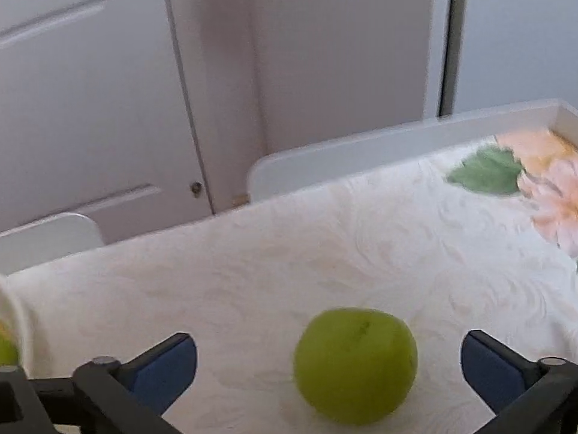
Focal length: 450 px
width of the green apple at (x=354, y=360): 5.1 centimeters.
